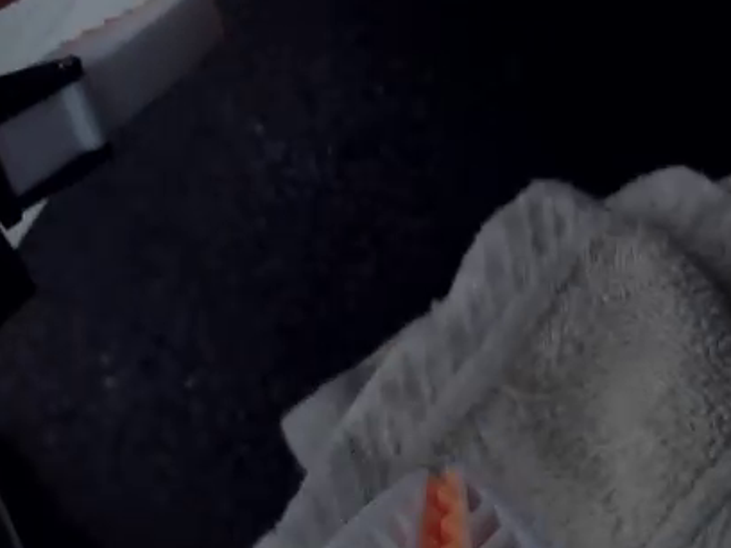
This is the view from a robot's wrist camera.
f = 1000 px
Find the distance between the spot at pixel <491, 305> and the camera.
Answer:
roughly 0.170 m
Estimate the camera's range to the spot at pixel <687, 391>.
Answer:
roughly 0.155 m
Identify the one closer to the camera: the spot at pixel <312, 179> or the spot at pixel <430, 432>.
Answer:
the spot at pixel <430, 432>
Tell me how far it is between the spot at pixel <491, 305> and the spot at pixel <687, 391>.
Answer:
roughly 0.037 m
